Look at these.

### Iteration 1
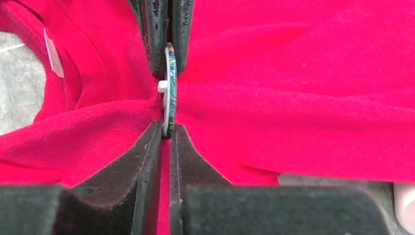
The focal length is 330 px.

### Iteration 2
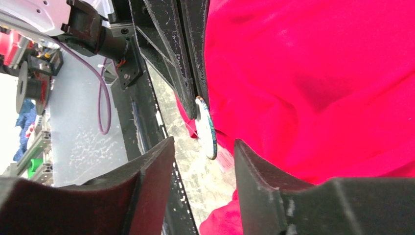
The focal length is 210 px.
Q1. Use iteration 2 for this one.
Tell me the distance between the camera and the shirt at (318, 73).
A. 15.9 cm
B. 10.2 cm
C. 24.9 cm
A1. C. 24.9 cm


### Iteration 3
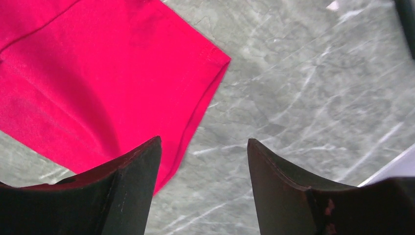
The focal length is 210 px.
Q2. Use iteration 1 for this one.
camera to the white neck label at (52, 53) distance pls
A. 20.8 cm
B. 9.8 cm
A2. A. 20.8 cm

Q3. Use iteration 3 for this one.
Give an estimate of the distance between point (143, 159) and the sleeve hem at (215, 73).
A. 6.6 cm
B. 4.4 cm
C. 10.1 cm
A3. C. 10.1 cm

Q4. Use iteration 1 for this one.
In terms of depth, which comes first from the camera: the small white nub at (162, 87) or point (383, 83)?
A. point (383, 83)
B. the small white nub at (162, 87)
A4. B. the small white nub at (162, 87)

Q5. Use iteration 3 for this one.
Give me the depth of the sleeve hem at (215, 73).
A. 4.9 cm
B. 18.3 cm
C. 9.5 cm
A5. B. 18.3 cm

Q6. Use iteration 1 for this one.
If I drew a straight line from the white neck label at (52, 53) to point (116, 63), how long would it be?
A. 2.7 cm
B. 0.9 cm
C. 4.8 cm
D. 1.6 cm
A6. C. 4.8 cm

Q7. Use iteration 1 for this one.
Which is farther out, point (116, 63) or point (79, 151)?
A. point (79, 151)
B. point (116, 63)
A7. B. point (116, 63)

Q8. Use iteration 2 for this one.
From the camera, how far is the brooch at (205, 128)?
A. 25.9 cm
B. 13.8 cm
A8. B. 13.8 cm

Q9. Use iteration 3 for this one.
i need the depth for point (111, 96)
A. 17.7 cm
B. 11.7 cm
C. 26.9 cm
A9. A. 17.7 cm

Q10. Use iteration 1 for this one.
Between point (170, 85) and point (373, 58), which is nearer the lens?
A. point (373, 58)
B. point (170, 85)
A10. B. point (170, 85)

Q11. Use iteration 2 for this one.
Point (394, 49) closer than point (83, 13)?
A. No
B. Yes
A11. B. Yes

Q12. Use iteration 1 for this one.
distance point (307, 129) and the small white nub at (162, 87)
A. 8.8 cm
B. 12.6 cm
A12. B. 12.6 cm

